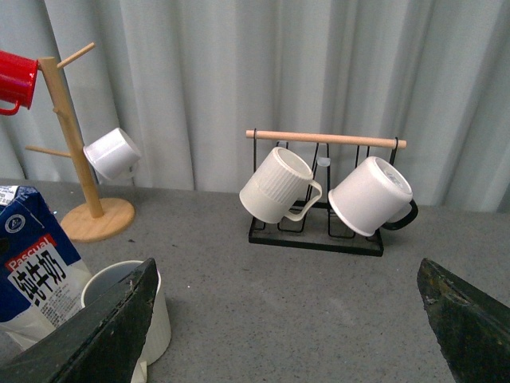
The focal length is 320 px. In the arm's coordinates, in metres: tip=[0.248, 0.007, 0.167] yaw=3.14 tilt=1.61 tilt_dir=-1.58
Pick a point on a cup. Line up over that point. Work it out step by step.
Cup: pixel (282, 179)
Where the gripper would land: below the picture
Offset right in the picture ~ 0.027 m
Offset up in the picture ~ 0.338 m
Picture right, in the arm's axes = (cos(yaw), sin(yaw)) = (cos(3.14), sin(3.14)) = (-1.000, 0.002)
Picture up, in the arm's axes = (-sin(yaw), cos(yaw)) = (-0.002, -1.000)
Move = offset right * picture right + offset up * picture up = 0.027 * (-1.000, 0.002) + 0.338 * (-0.002, -1.000) = (-0.028, -0.338) m
Goal = tip + move = (0.248, 0.007) + (-0.028, -0.338) = (0.220, -0.331) m
Length of the move = sqrt((-0.028)**2 + (-0.338)**2) = 0.339 m
Lined up already (within 0.02 m)? 0.339 >= 0.02, so no
